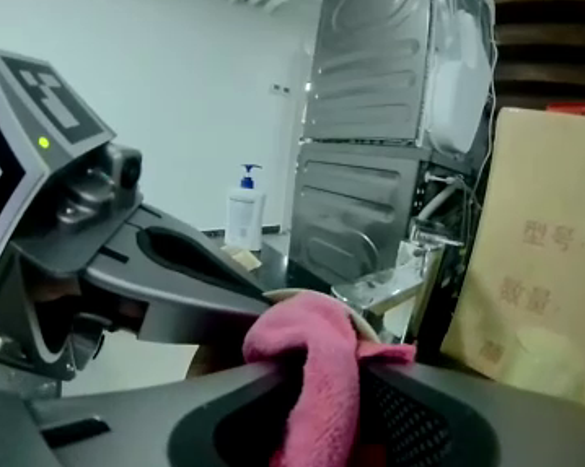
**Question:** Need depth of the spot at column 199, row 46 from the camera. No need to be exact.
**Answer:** Estimated at 1.74 m.

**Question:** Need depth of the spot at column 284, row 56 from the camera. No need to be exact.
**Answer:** Estimated at 2.12 m.

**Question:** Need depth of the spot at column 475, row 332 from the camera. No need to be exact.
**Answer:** Estimated at 0.25 m.

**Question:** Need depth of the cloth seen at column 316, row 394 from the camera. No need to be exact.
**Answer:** Estimated at 0.08 m.

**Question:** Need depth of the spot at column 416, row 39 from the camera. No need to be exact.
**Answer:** Estimated at 0.48 m.

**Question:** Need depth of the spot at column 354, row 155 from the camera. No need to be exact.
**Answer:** Estimated at 0.69 m.

